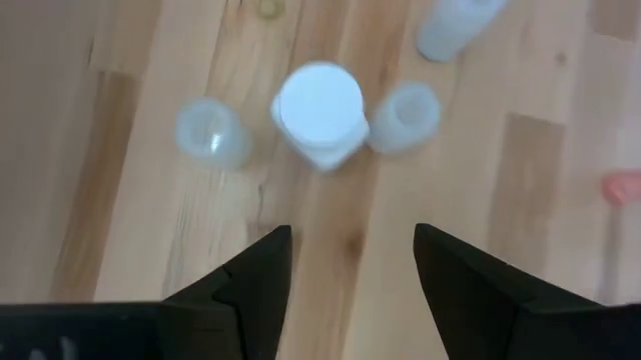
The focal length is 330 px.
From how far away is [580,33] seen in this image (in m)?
0.247

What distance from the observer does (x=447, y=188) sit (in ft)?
0.774

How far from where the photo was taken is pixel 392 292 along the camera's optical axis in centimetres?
23.1

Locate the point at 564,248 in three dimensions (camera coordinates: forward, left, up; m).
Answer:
(0.239, -0.179, -0.048)

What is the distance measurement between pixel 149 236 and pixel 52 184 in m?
0.075

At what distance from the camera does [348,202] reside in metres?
0.231

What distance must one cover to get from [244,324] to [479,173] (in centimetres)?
22.2

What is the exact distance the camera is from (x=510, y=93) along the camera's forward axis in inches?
9.51

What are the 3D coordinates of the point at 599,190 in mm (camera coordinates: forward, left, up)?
(242, -208, -5)

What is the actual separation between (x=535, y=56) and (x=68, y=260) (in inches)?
14.46

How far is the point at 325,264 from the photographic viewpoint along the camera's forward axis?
22.9 centimetres

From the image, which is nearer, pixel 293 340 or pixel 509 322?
pixel 509 322

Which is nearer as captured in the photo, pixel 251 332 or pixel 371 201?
pixel 251 332

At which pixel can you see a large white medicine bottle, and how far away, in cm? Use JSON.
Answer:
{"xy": [319, 113], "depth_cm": 15.1}

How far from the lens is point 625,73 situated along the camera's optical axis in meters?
0.247

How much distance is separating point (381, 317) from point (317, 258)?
62 mm

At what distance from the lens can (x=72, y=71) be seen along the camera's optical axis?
224 millimetres

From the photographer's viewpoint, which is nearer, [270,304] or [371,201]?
[270,304]
